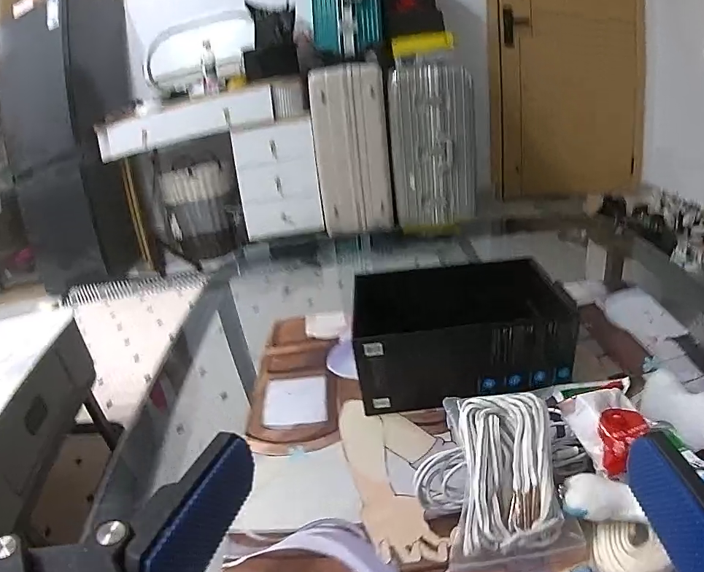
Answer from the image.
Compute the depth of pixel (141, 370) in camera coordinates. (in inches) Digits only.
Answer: 50.1
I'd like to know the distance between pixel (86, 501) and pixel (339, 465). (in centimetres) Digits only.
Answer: 87.5
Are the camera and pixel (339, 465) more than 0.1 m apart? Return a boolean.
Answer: True
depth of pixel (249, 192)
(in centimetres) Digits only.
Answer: 184.7
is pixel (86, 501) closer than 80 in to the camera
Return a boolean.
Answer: True
